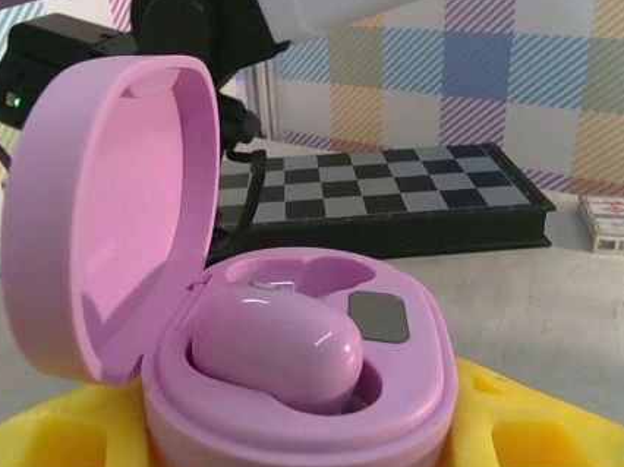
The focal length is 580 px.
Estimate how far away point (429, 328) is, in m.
0.081
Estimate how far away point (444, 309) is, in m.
0.483
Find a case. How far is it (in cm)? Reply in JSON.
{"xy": [306, 413], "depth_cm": 6.7}
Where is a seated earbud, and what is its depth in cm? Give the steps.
Location: (277, 349)
Edge pixels: (200, 312), (360, 373)
Apparent size = √((360 − 200)² + (373 − 312)²) = 171 px
True size ≈ 2.1 cm
Distance = focal length × true size / apparent size = 580 × 2.1 / 171 = 7.1 cm
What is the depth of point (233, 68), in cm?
27.5
